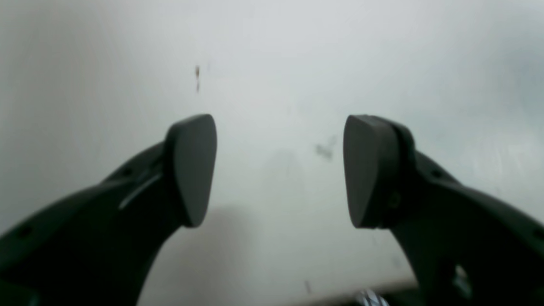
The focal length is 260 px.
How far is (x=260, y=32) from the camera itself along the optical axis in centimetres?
21.4

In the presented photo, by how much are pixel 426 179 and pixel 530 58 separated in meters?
0.209

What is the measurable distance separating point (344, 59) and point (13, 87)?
0.264m

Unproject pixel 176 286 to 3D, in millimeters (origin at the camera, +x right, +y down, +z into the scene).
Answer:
(-55, 78, 157)

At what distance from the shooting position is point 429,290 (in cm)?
7.3

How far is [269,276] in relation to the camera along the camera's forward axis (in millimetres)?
152

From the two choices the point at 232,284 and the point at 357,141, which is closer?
the point at 357,141

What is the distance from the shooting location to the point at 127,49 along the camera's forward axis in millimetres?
223

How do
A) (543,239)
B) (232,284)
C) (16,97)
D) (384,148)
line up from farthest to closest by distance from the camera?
(16,97) → (232,284) → (384,148) → (543,239)

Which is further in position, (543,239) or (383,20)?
(383,20)

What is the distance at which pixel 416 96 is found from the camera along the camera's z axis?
7.30 inches

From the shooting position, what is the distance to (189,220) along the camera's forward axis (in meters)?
0.092

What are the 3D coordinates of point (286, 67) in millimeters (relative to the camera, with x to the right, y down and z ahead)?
(12, -66, 201)

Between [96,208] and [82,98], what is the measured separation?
19.0 cm

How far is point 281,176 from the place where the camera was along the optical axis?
6.88 inches

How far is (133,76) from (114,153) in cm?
6.4

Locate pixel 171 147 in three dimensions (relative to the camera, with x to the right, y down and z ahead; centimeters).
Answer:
(-3.1, -0.2, 8.3)

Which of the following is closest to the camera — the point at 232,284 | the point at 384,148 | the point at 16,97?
the point at 384,148

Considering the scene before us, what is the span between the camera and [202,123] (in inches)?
4.06

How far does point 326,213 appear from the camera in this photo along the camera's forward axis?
0.163 metres

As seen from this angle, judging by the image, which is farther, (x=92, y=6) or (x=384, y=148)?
(x=92, y=6)

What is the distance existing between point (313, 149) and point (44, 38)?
0.252 meters

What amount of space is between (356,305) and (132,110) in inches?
7.88
